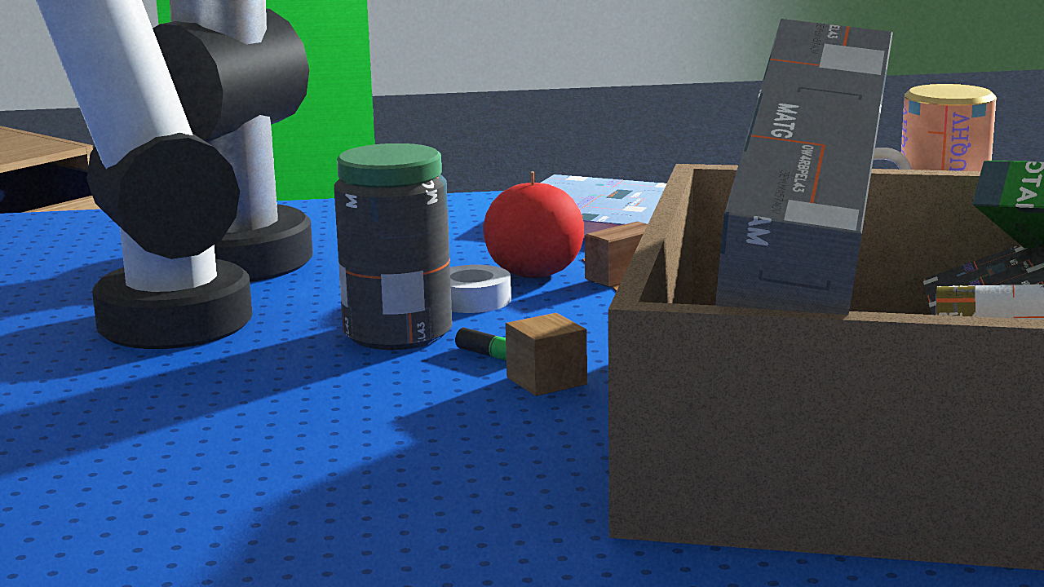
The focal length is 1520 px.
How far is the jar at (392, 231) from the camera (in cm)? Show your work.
Actual size ≈ 13.9 cm
Opposite edges: (388, 143), (398, 349)
Size in the image = √((398 − 388)² + (349 − 143)²) = 206 px
Depth = focal length × actual size ÷ size in the image = 1520 × 13.9 ÷ 206 = 102.6 cm
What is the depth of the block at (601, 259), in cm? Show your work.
Actual size ≈ 4.6 cm
Opposite edges: (592, 281), (618, 225)
Size in the image = √((618 − 592)² + (281 − 225)²) = 62 px
Depth = focal length × actual size ÷ size in the image = 1520 × 4.6 ÷ 62 = 112.8 cm
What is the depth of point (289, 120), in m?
3.87
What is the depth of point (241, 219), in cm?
117.9
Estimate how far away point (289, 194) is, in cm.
392.4
